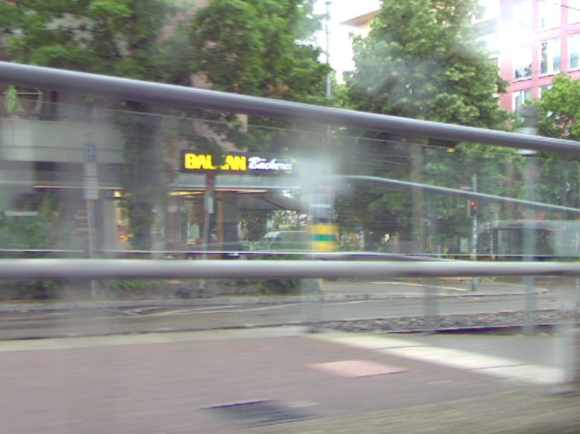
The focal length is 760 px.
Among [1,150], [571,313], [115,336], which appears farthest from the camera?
[1,150]

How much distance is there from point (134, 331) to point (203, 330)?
39cm

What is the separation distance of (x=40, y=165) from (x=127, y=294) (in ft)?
15.3

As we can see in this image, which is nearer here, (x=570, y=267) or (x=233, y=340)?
(x=570, y=267)

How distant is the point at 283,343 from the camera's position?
3.89m

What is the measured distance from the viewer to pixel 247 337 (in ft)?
12.8

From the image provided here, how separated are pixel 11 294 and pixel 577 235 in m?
14.6

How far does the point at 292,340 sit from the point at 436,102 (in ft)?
88.4

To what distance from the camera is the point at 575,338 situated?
303cm

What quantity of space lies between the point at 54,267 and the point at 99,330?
243 centimetres

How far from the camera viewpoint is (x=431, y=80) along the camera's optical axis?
102 ft

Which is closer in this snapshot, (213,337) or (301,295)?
(213,337)

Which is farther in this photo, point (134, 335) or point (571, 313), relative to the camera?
point (134, 335)

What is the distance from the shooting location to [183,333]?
3.99 meters

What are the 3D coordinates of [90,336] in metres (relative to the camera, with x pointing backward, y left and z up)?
(-3.72, 1.01, -0.58)

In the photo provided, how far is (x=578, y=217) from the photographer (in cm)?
306

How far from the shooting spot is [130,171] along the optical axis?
18350 millimetres

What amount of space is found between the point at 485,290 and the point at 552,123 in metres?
5.38

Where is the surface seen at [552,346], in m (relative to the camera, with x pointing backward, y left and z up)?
(-2.88, -0.92, -0.45)

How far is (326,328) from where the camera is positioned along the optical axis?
437 cm

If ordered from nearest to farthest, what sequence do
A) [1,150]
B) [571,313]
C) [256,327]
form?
[571,313] → [256,327] → [1,150]

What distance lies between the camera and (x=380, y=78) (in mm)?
31043

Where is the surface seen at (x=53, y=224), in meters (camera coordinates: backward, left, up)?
(-1.76, 0.57, -0.02)
